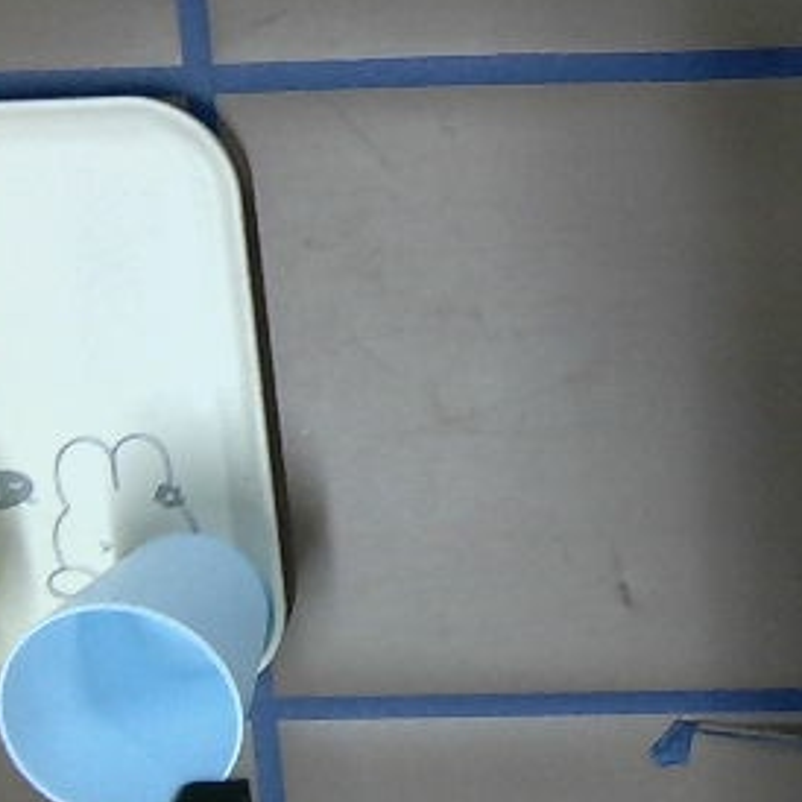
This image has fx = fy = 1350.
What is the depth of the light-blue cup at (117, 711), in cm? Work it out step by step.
Physical span ≈ 9.5 cm
Endpoints: (31, 780), (267, 593)
Span in the image = √((267 − 31)² + (780 − 593)²) = 301 px
Distance = focal length × physical span / span in the image = 1350 × 9.5 / 301 = 42.6 cm
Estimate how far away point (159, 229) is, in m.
0.464
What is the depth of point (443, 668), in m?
0.507
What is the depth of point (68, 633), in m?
0.453
